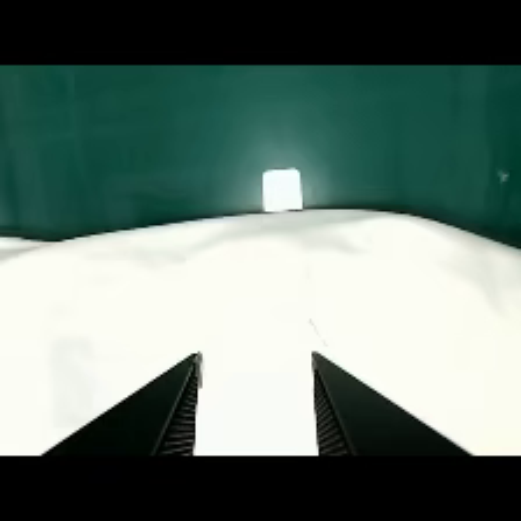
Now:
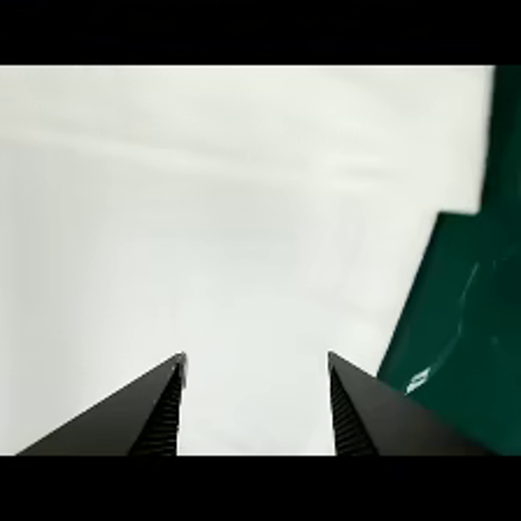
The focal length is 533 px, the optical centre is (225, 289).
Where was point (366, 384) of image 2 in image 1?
on the gripper
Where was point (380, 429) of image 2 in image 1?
on the gripper
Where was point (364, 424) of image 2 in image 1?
on the gripper
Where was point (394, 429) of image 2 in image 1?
on the gripper
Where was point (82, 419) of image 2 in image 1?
on the gripper
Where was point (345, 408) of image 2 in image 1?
on the gripper
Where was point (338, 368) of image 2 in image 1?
on the gripper
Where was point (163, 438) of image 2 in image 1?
on the gripper
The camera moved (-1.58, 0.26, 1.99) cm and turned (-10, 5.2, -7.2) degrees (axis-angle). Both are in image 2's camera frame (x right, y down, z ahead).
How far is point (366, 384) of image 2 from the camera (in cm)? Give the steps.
In image 1: it moves with the camera, so can't triangulate
Depth ≈ 14.3 cm
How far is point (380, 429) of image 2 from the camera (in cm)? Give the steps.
In image 1: it moves with the camera, so can't triangulate
Depth ≈ 12.3 cm
